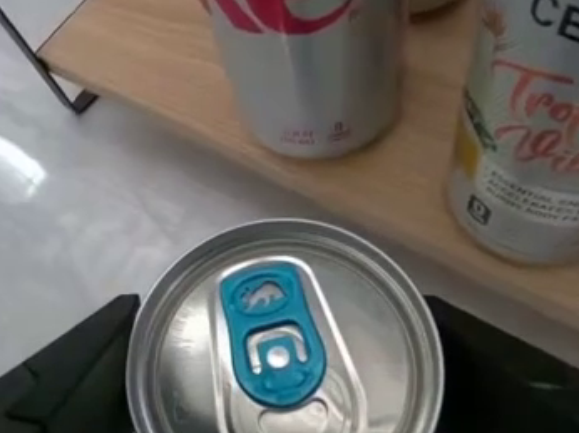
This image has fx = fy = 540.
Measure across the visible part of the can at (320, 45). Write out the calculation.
Actual size ≈ 5.8 cm
Edge pixels: (216, 45), (400, 45)
Size in the image = 400 − 216 = 184 px
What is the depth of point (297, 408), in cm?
8.6
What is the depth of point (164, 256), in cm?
26.1
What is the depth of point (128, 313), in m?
0.094
